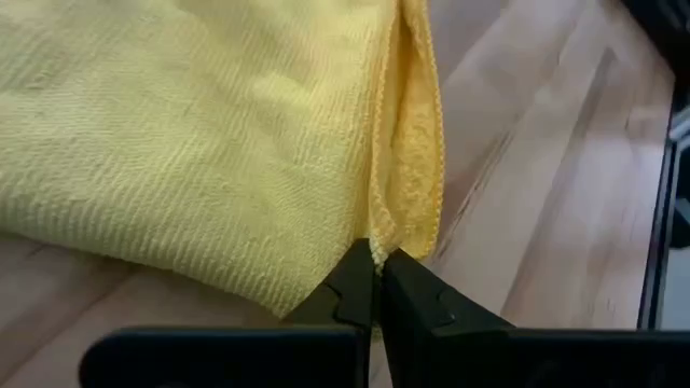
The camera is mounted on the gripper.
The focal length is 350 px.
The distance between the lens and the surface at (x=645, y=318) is 8.2 inches.
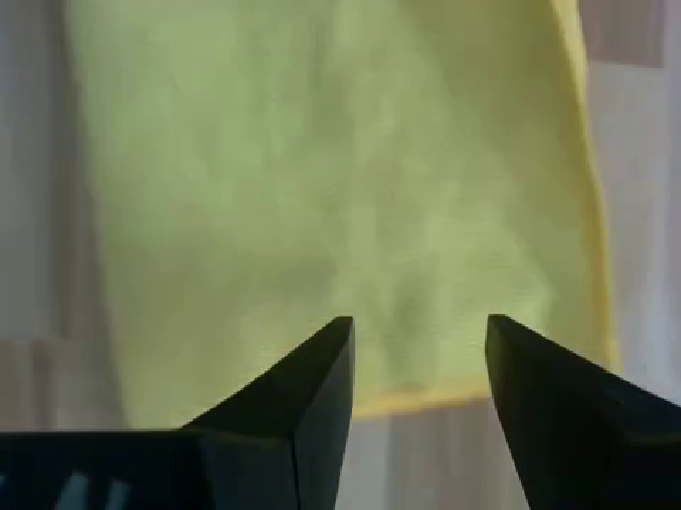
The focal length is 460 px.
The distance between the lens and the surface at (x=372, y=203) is 5.4 inches.
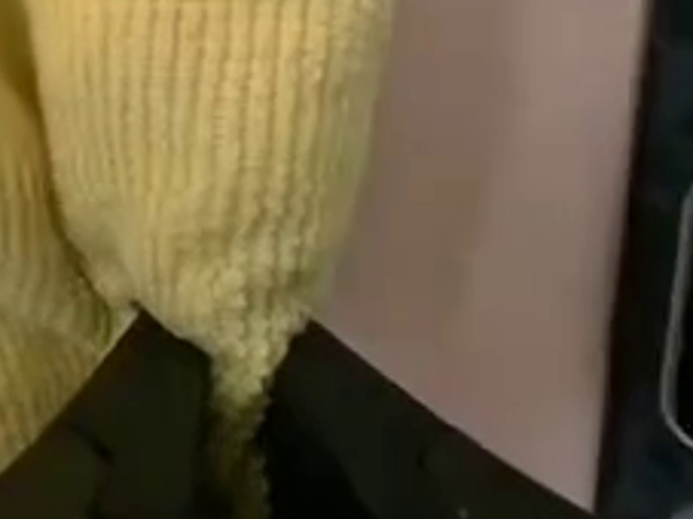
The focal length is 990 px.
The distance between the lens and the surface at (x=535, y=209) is 6.4 inches.
